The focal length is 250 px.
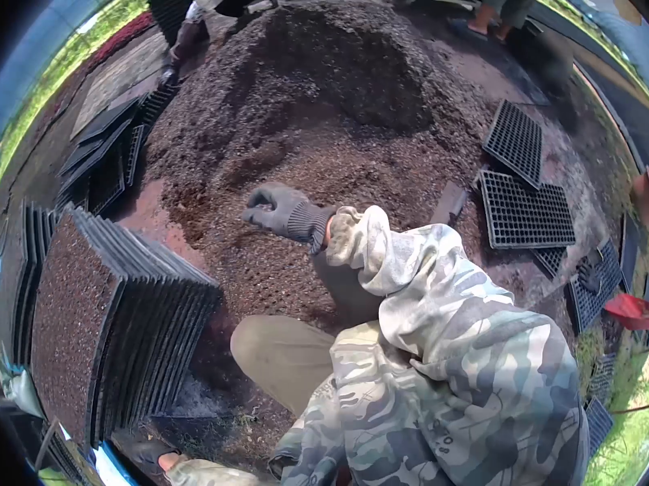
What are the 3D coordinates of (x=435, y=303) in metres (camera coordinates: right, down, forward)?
(0.119, 0.066, 0.245)

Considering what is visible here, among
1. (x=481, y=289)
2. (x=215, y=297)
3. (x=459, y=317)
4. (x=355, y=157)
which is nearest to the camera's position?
(x=459, y=317)

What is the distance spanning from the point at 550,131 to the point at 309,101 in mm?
1373

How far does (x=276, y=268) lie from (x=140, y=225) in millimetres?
635

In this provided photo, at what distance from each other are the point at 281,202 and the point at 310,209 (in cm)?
4.2

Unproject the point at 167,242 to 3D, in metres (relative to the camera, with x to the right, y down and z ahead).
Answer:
(-0.586, -0.004, 0.795)

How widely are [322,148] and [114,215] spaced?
0.950 meters

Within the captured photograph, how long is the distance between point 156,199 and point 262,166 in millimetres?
495

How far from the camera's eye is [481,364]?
139 mm

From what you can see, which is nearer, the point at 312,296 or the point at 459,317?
the point at 459,317

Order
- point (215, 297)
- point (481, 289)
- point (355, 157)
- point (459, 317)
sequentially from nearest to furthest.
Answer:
1. point (459, 317)
2. point (481, 289)
3. point (215, 297)
4. point (355, 157)

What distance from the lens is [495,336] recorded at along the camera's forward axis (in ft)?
0.477

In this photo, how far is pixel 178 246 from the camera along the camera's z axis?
0.795 m

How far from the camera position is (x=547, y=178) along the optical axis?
2.680 feet

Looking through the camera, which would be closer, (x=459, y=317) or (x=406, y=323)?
(x=459, y=317)

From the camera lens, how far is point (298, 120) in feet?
2.475

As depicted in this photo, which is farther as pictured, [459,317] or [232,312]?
[232,312]

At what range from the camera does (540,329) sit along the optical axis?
119 millimetres

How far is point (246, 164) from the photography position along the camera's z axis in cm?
78.1

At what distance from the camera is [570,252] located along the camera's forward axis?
0.722m

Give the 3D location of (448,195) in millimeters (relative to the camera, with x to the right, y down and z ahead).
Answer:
(426, -165, 777)

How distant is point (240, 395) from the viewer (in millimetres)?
685

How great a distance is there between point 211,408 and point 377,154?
1079mm
